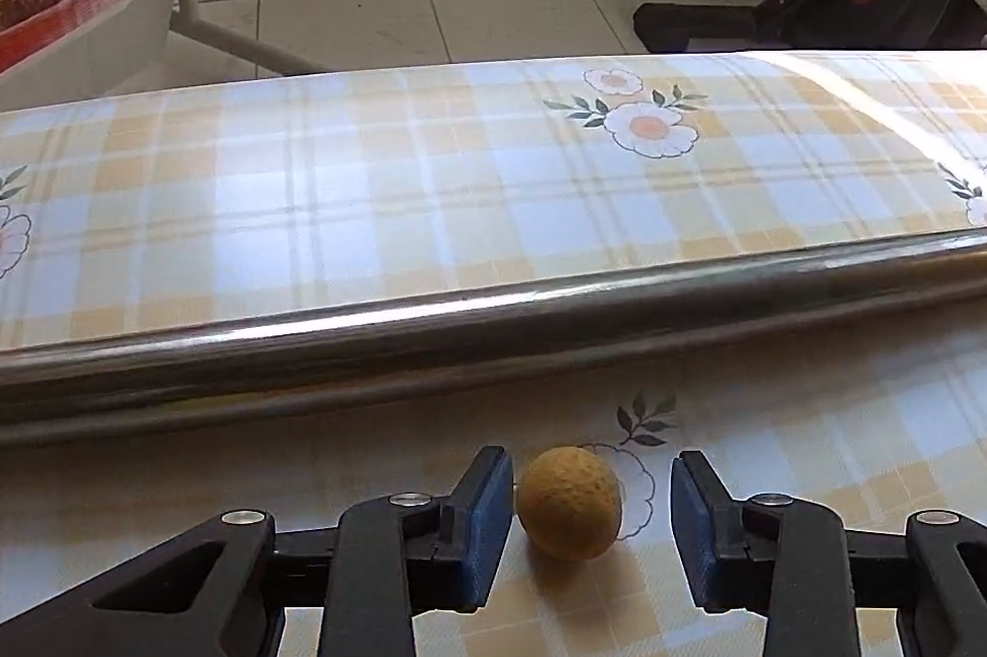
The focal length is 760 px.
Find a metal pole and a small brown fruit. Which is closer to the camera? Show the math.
Metal pole: at (548, 326), depth ≈ 20.6 cm
Small brown fruit: at (570, 505), depth ≈ 17.7 cm
Comparison: 17.7 < 20.6
Closer to the camera: small brown fruit
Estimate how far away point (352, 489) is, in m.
0.189
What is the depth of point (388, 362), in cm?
19.3
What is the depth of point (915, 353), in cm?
25.7
